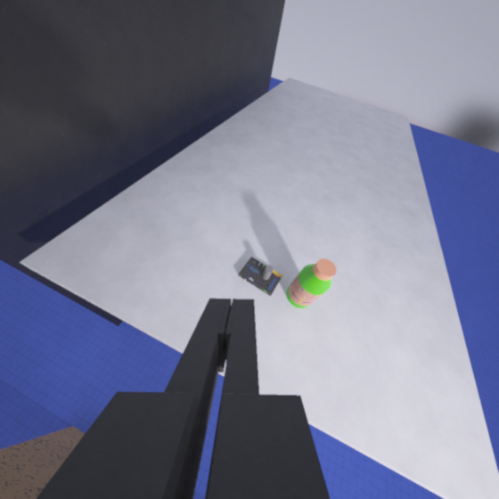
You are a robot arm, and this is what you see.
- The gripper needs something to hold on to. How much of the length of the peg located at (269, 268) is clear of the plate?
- 3.1 centimetres
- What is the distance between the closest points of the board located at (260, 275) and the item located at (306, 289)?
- 2.0 centimetres
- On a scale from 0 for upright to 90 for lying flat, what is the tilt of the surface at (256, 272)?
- 90 deg
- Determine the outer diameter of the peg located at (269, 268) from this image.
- 1.4 centimetres
